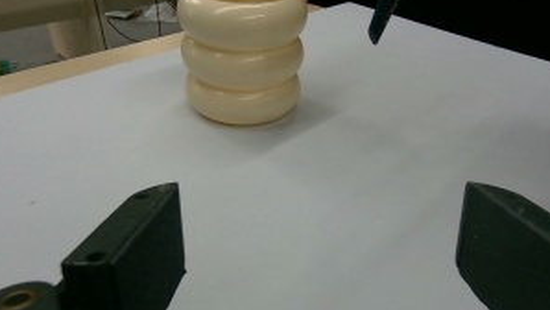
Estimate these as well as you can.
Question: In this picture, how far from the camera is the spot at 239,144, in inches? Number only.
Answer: 12.7

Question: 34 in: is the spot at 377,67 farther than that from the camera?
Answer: no

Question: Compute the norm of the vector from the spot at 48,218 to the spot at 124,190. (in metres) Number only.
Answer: 0.047

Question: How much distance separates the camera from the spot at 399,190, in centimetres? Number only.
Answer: 28.4

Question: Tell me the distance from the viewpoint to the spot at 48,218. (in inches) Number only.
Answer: 9.7

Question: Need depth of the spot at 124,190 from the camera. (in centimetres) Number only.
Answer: 27.1

